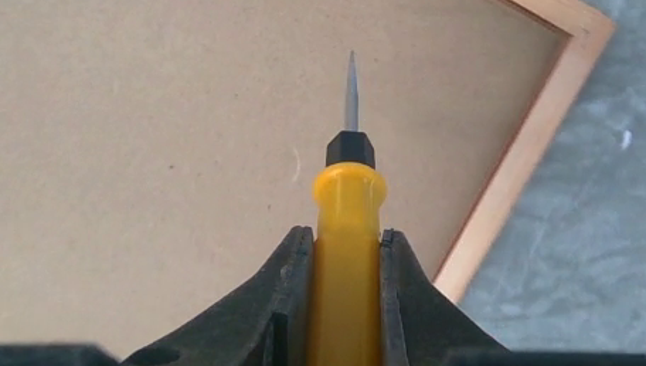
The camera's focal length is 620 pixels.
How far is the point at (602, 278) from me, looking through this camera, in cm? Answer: 28.3cm.
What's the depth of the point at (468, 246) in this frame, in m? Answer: 0.264m.
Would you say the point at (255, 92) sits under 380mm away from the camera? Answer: Yes.
